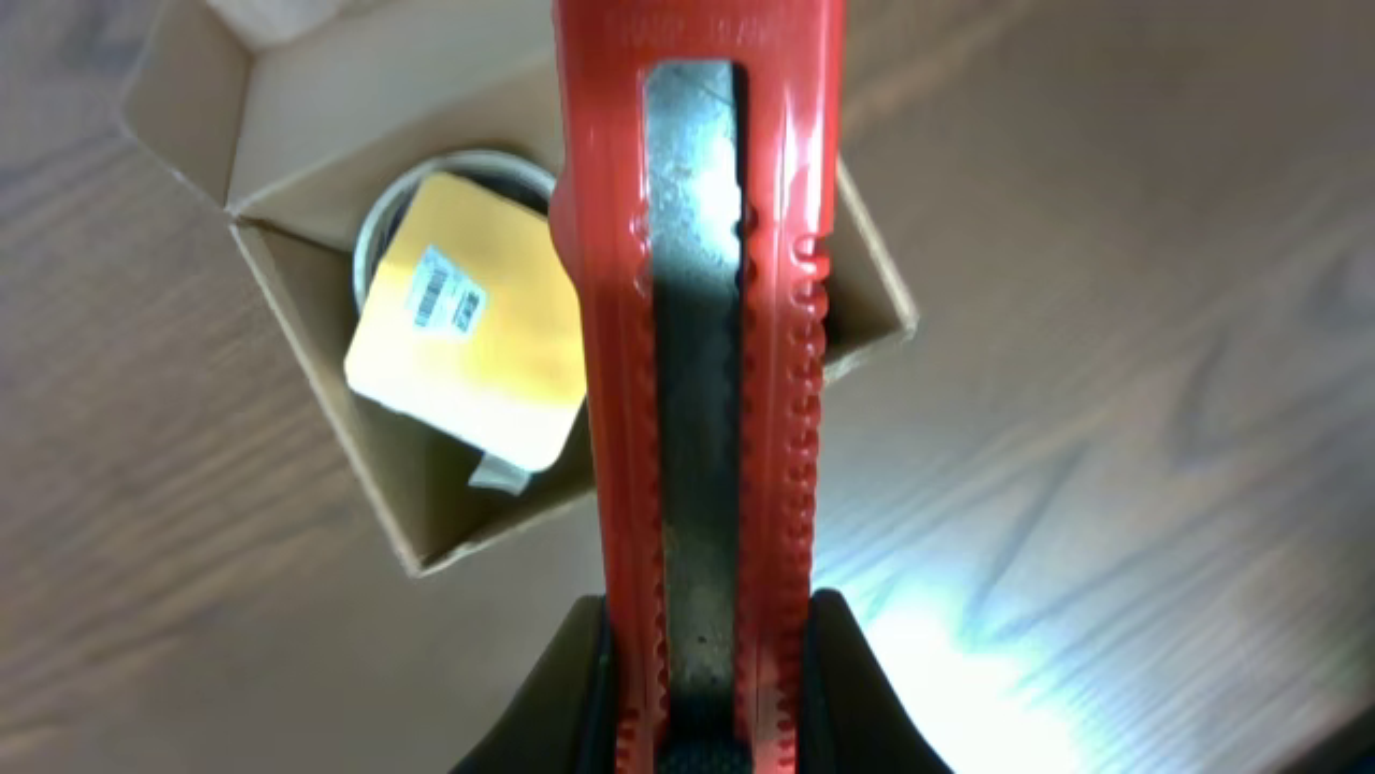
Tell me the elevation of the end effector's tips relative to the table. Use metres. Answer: 0.239 m.
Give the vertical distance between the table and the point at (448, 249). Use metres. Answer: 0.103 m.
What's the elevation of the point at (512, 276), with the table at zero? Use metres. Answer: 0.102 m.
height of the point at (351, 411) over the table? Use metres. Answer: 0.096 m.
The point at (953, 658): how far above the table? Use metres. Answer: 0.000 m.
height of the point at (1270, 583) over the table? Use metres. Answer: 0.000 m.
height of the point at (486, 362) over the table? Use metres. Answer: 0.105 m.
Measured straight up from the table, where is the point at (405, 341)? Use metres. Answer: 0.105 m.
